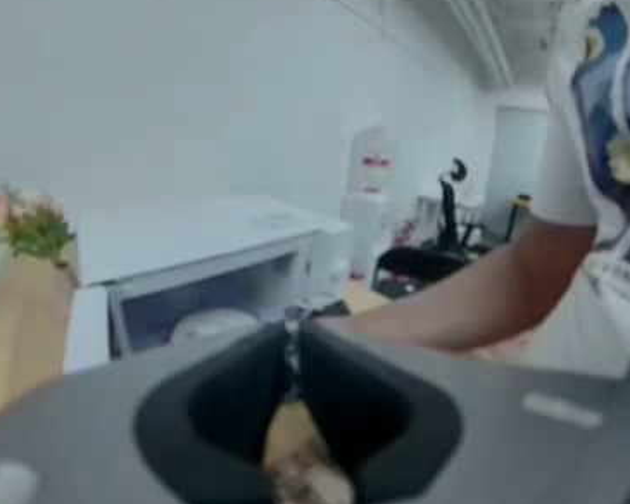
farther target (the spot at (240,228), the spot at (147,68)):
spot at (147,68)
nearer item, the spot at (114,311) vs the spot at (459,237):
spot at (114,311)
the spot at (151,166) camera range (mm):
883
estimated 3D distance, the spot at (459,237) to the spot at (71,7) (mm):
2906
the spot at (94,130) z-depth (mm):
681
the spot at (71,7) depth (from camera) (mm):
415
